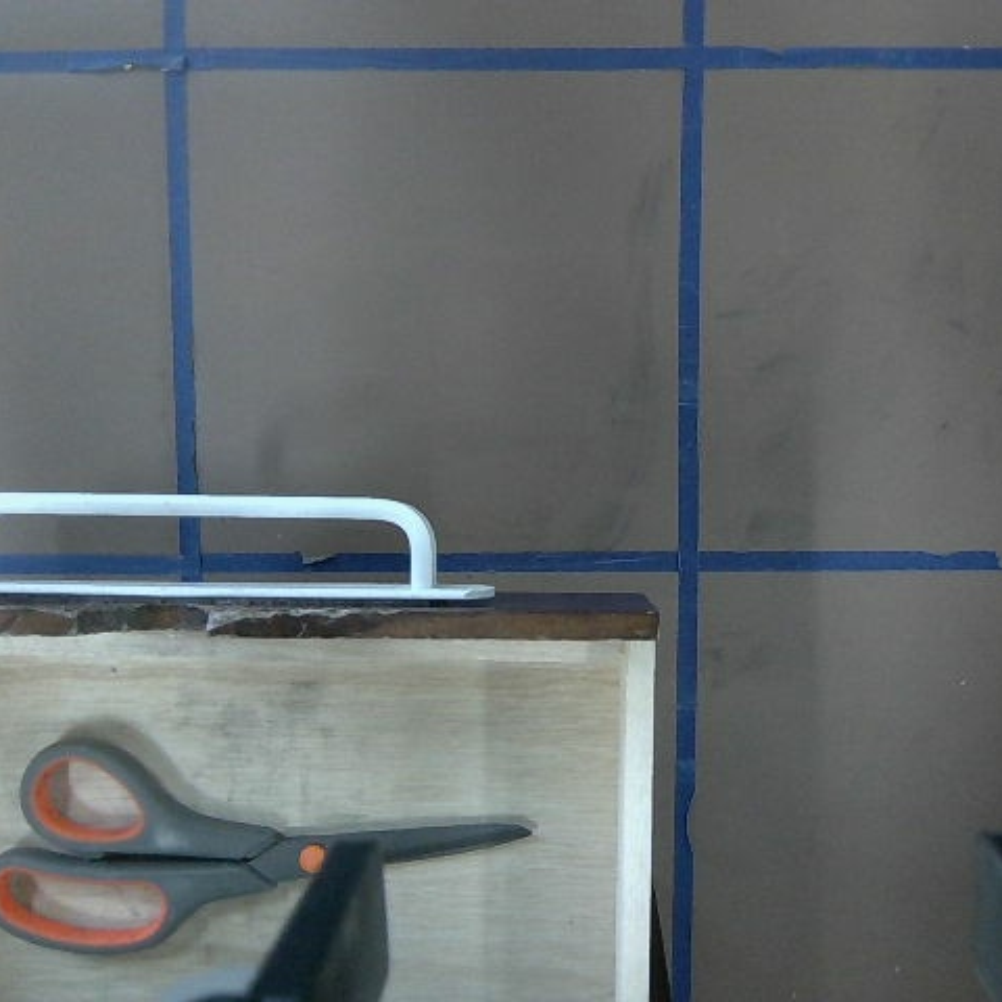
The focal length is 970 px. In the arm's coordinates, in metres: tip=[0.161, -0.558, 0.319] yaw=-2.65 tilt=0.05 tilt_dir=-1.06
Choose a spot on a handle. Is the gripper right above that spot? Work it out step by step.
Handle: at (63, 902)
Going straight down, the gripper lands at: (638, 661)
Error right in the image ≈ -0.216 m
Error up in the image ≈ -0.099 m
Image right, in the arm's axes = (cos(yaw), sin(yaw)) = (cos(-2.65), sin(-2.65)) = (-0.882, -0.472)
Image up, in the arm's axes = (-sin(yaw), cos(yaw)) = (0.472, -0.882)
Move = error right * image right + error up * image up = -0.216 * (-0.882, -0.472) + (-0.099) * (0.472, -0.882) = (0.144, 0.189) m
Goal = tip + move = (0.161, -0.558) + (0.144, 0.189) = (0.305, -0.369) m
Distance to move = sqrt(0.144^2 + 0.189^2) = 0.238 m
Lined up (within 0.02 m)? 0.238 >= 0.02, so no
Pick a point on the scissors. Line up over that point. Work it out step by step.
Scissors: at (147, 861)
Going straight down, the gripper lands at: (638, 661)
Error right in the image ≈ -0.183 m
Error up in the image ≈ -0.082 m
Image right, in the arm's axes = (cos(yaw), sin(yaw)) = (cos(-2.65), sin(-2.65)) = (-0.882, -0.472)
Image up, in the arm's axes = (-sin(yaw), cos(yaw)) = (0.472, -0.882)
Move = error right * image right + error up * image up = -0.183 * (-0.882, -0.472) + (-0.082) * (0.472, -0.882) = (0.123, 0.159) m
Goal = tip + move = (0.161, -0.558) + (0.123, 0.159) = (0.284, -0.399) m
Distance to move = sqrt(0.123^2 + 0.159^2) = 0.201 m
Lined up before moving (within 0.02 m)? 0.201 >= 0.02, so no
